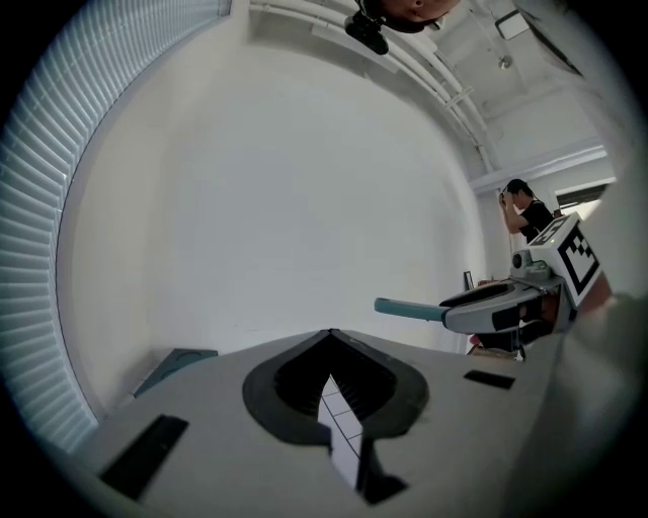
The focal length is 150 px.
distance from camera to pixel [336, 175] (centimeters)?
approximately 57.8 cm
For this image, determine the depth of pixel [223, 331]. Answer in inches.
approximately 15.1 in
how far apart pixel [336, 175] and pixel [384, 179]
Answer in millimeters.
approximately 274 mm
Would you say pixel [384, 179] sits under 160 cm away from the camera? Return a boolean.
true
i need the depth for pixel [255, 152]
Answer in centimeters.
approximately 45.6 cm
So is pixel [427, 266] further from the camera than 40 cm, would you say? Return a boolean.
true
